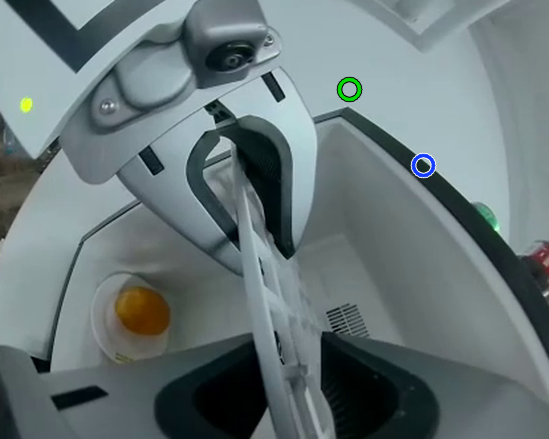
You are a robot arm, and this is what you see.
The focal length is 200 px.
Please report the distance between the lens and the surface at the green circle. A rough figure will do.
712 millimetres.
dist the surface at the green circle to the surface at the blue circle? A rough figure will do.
781 millimetres.
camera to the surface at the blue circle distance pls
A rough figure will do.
131 millimetres.
